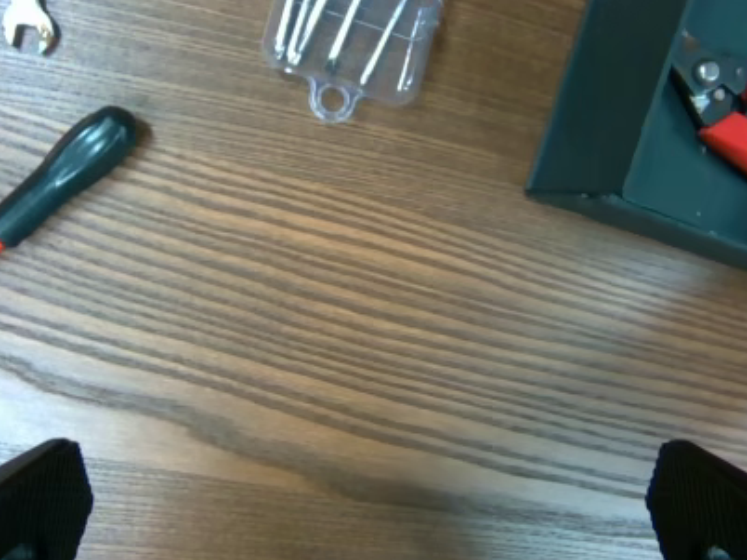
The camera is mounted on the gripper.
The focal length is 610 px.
Judged from the camera's view, is the sentence 'the screwdriver at pixel (95,144) is not on the gripper's right' true or false?

True.

If this image were a map with north pointing down, which of the small silver wrench at pixel (25,13) or the screwdriver at pixel (95,144) would lie further north?

The screwdriver.

To push the screwdriver at pixel (95,144) toward the gripper, which side of it should your hand go on, right or left, as seen from the camera?

Left.

